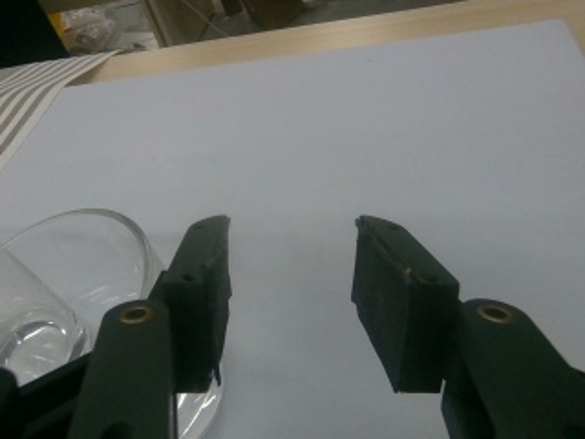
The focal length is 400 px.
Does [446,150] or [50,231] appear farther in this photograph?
[446,150]

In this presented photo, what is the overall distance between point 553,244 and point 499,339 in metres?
0.154

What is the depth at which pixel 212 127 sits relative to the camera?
29.8 centimetres

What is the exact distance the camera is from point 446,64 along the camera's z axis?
29.0 cm

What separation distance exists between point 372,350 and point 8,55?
1607 millimetres

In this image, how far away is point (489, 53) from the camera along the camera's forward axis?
0.288 m

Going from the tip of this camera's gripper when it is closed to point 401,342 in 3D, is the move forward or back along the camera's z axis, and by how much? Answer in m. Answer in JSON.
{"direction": "back", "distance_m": 0.038}

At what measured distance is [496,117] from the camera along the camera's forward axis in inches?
9.79

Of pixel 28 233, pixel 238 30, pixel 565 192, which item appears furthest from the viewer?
pixel 238 30

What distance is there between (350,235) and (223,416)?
0.351 ft

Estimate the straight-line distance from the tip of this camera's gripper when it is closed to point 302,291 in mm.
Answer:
89

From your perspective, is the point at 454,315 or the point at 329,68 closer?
the point at 454,315

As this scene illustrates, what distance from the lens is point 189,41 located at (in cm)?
184.4

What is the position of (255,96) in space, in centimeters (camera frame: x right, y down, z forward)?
(-3.0, -9.8, 31.3)

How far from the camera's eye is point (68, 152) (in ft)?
1.033

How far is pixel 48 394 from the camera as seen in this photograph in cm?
6.1

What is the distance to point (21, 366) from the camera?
6.97 inches

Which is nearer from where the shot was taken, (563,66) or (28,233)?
(28,233)

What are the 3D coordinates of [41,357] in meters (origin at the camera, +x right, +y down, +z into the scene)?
(-0.122, 0.067, 0.181)

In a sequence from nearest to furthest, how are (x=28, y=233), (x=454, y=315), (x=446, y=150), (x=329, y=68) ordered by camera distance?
1. (x=454, y=315)
2. (x=28, y=233)
3. (x=446, y=150)
4. (x=329, y=68)

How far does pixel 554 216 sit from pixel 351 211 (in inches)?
3.75

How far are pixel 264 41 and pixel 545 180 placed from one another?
0.304 m

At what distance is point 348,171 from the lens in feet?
0.798

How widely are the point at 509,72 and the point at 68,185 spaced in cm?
32.0

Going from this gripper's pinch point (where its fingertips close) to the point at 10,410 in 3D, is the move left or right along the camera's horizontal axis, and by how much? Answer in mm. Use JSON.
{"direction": "left", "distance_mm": 39}

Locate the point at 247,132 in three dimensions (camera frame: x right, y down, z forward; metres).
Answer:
(-0.033, -0.063, 0.286)

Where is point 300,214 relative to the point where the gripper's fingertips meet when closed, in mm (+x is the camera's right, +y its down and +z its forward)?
(5, -9, 115)
